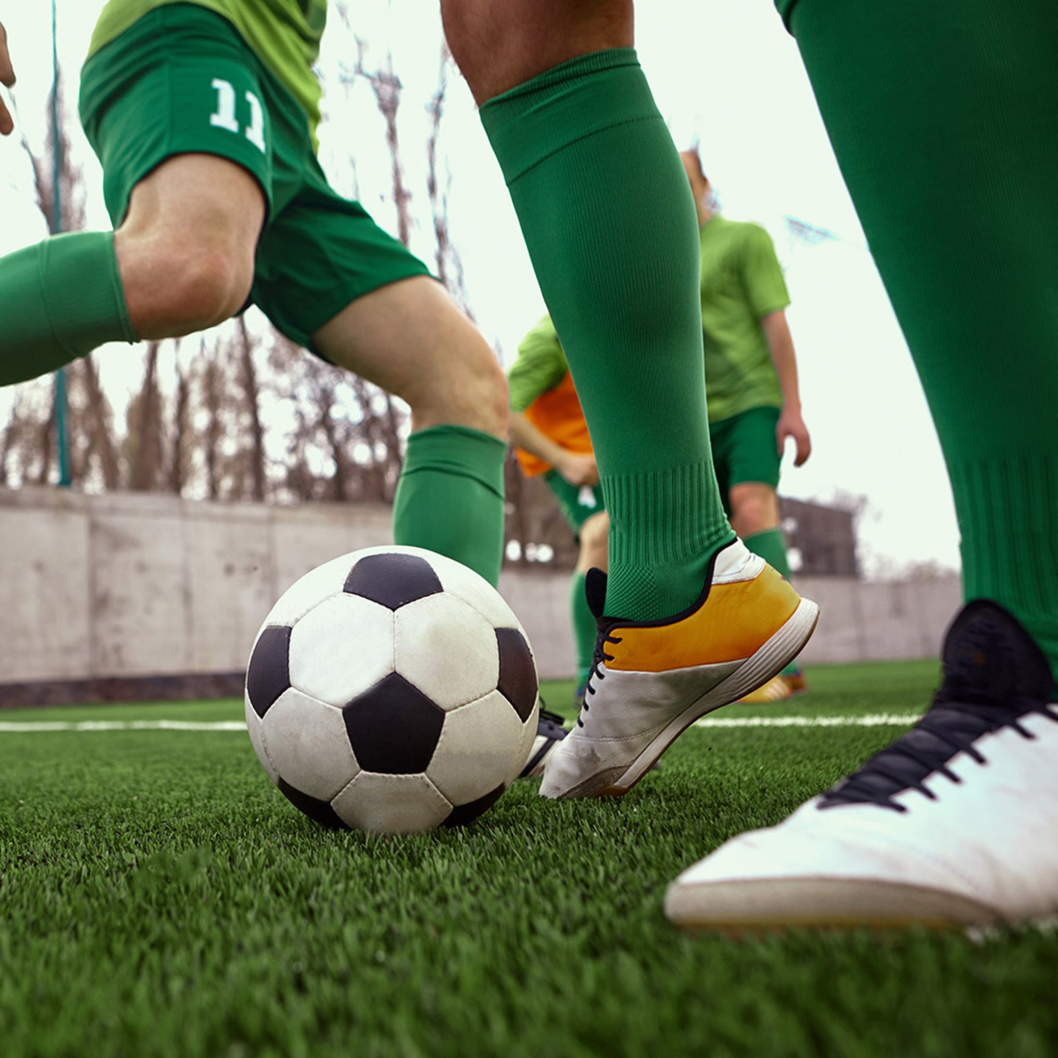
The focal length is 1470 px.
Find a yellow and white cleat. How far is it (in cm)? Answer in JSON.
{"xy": [675, 671], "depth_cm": 105.7}
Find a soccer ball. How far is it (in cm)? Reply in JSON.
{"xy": [391, 693], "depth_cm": 103.4}
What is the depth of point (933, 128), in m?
0.834
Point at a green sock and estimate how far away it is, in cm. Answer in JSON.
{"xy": [621, 311], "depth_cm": 102.4}
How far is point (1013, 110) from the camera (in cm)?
82.9
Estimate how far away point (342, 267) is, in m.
1.532
